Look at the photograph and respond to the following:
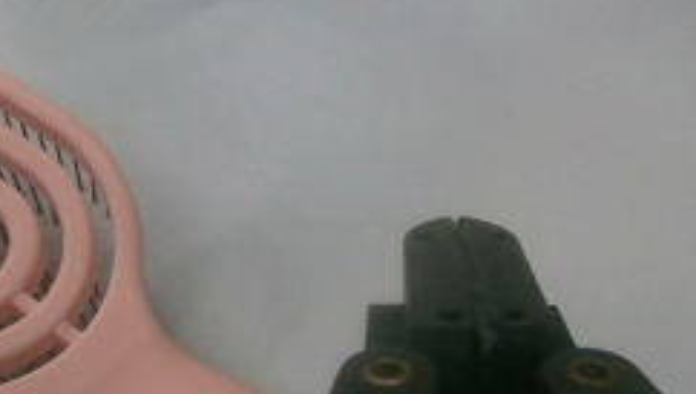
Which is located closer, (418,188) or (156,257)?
(156,257)

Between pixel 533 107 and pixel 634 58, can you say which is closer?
pixel 533 107

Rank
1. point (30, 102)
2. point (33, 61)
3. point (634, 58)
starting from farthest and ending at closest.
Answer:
1. point (634, 58)
2. point (33, 61)
3. point (30, 102)

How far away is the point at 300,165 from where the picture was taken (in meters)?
0.190

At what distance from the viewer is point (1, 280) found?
0.122 metres

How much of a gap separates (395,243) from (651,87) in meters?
0.138

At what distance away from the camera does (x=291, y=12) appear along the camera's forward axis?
0.744ft

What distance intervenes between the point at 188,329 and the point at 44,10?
11.7 cm

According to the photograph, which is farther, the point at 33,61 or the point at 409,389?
the point at 33,61

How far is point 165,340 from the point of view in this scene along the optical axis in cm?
12.8

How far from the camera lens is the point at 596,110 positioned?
23.0 centimetres

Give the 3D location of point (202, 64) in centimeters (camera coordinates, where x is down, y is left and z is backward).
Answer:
(-4.2, 4.6, -20.5)

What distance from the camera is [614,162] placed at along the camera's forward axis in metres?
0.217

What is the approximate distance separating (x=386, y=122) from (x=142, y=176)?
7.8cm

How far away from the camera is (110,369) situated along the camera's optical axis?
12.1 centimetres

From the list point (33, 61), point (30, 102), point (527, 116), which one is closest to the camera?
point (30, 102)

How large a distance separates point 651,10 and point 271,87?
0.595 ft

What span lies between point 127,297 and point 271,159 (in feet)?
0.236

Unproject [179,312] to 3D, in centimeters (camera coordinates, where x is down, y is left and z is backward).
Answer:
(2.9, 4.2, -15.7)

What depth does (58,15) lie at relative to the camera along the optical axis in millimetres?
205

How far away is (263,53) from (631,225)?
0.136 meters

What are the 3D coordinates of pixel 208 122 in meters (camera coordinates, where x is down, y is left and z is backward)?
(-0.022, 0.042, -0.193)

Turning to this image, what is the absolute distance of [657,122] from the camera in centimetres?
23.4
